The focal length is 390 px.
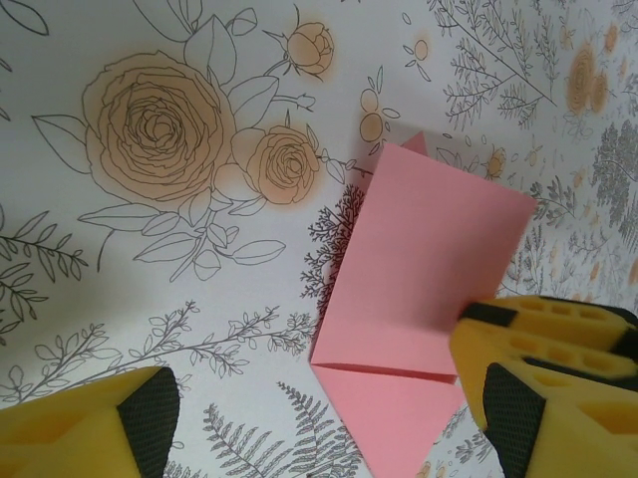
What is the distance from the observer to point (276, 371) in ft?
0.494

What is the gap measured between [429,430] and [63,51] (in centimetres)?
22.4

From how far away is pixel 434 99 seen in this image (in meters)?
0.175

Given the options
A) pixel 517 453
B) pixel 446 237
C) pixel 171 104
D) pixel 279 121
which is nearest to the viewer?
pixel 517 453

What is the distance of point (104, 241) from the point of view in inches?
4.02

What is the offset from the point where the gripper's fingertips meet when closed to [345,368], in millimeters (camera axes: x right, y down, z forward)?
(8, 22, 76)

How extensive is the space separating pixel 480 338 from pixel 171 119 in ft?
0.442

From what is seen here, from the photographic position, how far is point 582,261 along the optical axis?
36.4cm

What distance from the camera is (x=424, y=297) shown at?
176 millimetres

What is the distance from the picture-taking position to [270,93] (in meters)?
0.123

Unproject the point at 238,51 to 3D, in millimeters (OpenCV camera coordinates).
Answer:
(-25, -56, 114)

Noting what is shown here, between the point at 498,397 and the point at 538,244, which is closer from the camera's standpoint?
the point at 498,397

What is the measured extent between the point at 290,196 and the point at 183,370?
0.068m

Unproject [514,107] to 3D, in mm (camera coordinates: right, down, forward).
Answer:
(111, -76, 221)

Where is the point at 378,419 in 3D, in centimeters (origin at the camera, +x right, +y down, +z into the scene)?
(2.7, 8.8, 19.0)

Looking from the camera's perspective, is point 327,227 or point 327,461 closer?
point 327,227

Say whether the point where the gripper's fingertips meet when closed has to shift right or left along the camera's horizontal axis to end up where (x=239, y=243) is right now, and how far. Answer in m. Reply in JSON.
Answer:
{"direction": "left", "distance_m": 0.029}

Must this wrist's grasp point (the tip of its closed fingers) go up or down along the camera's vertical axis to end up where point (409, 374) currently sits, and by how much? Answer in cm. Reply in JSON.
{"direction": "down", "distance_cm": 3.2}

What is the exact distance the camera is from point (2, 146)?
0.279 feet

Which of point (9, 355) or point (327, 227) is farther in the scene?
point (327, 227)

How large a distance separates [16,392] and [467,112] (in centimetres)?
20.5

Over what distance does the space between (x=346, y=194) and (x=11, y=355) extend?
0.114 meters

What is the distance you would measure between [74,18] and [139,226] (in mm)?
51

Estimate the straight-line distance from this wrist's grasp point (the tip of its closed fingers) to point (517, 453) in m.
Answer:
0.042

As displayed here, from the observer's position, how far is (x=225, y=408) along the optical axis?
0.139 m

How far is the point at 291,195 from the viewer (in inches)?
5.39

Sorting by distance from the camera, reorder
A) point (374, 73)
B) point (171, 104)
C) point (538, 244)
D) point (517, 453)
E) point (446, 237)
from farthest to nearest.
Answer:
point (538, 244) → point (446, 237) → point (374, 73) → point (171, 104) → point (517, 453)
